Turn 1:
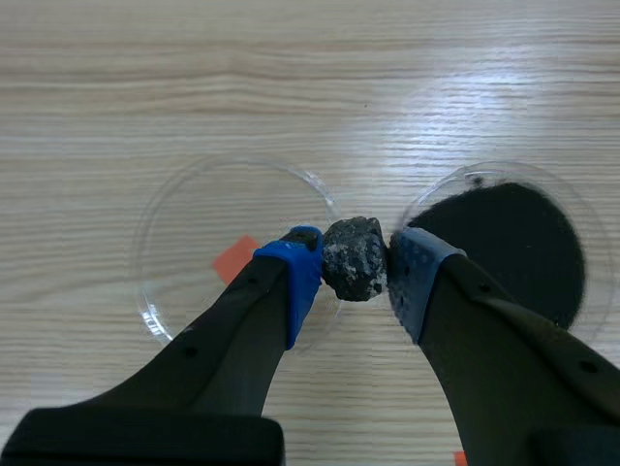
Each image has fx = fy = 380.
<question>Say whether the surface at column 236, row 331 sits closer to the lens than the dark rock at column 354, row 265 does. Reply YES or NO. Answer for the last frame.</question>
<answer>YES</answer>
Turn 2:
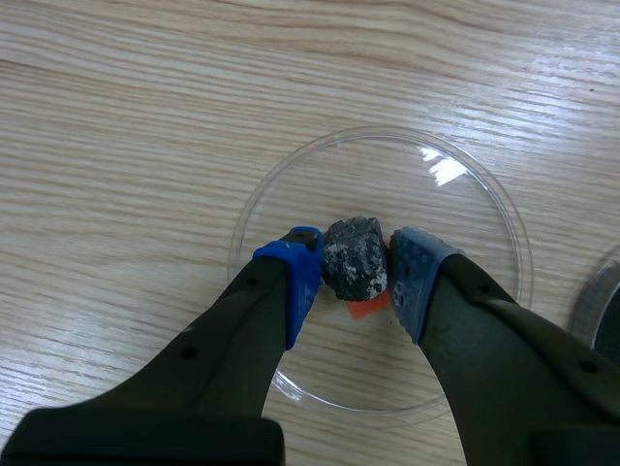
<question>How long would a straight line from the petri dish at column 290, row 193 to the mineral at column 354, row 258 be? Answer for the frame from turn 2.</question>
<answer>about 0.031 m</answer>
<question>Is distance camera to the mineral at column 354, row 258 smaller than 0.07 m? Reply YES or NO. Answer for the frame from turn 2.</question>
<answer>NO</answer>
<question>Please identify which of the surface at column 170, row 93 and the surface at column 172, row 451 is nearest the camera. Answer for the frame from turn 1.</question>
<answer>the surface at column 172, row 451</answer>
